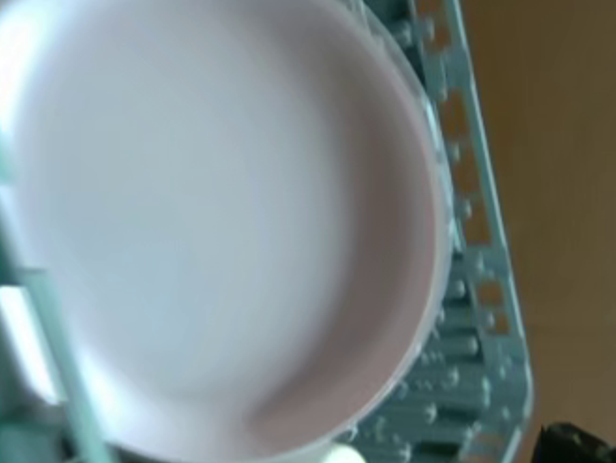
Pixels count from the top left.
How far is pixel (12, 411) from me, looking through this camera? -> Pixel (12, 411) sits about 8.2 inches away.
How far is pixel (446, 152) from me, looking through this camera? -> Pixel (446, 152) sits about 23.7 inches away.
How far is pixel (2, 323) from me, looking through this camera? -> Pixel (2, 323) sits about 7.9 inches away.
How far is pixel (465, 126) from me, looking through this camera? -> Pixel (465, 126) sits about 23.2 inches away.
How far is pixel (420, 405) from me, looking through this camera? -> Pixel (420, 405) sits about 24.4 inches away.
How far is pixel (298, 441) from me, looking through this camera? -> Pixel (298, 441) sits about 11.0 inches away.
